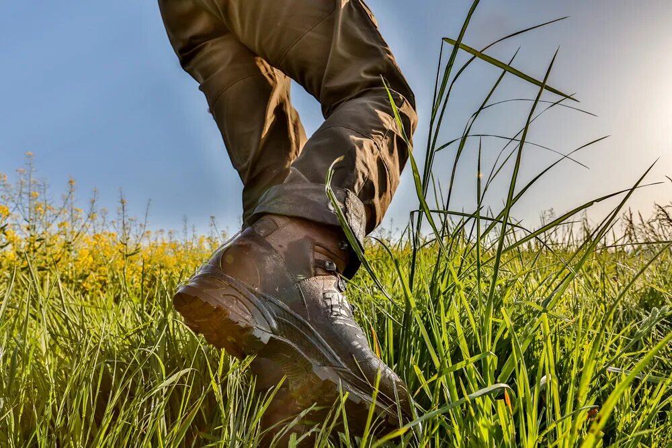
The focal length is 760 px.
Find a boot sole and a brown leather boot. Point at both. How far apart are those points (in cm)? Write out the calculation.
Boot sole: at (273, 342), depth ≈ 84.4 cm
Brown leather boot: at (292, 318), depth ≈ 87.1 cm
Gap in the image plane ≈ 3.1 cm
Depth gap = 87.1 - 84.4 = 2.7 cm
Straight-line distance = √(gap in the image plane² + depth gap²) = √(3.1² + 2.7²) = 4.1 cm
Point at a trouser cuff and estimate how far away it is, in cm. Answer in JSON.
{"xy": [316, 209], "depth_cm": 90.5}
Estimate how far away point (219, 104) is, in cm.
121.7
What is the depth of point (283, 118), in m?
1.289
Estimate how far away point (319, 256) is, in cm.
90.9
